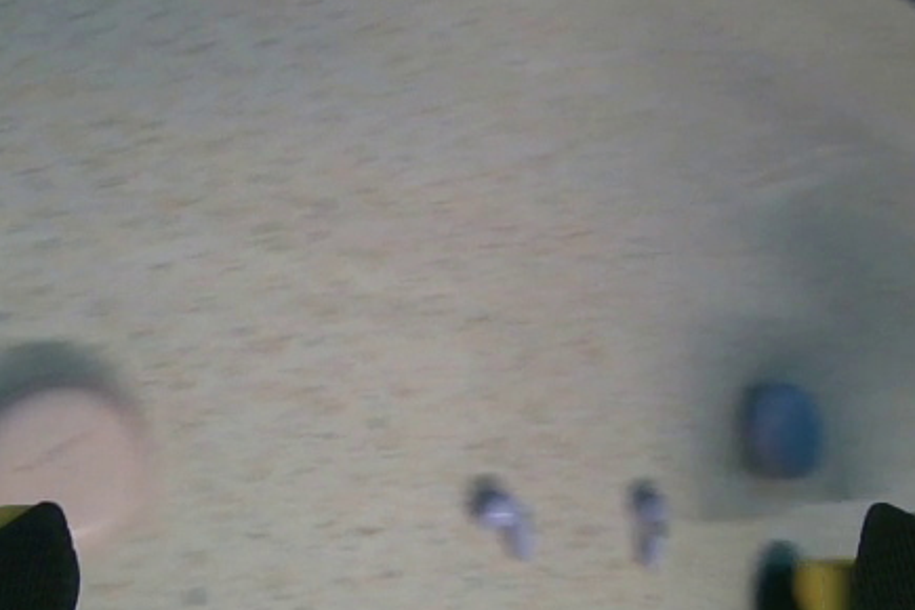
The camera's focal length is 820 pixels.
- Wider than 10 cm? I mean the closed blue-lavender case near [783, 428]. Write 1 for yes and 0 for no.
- 0
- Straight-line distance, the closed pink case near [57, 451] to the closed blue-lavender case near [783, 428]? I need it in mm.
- Approximately 337 mm
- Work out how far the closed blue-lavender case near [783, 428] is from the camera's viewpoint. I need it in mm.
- Approximately 415 mm
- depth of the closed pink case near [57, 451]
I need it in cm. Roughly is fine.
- Approximately 23 cm
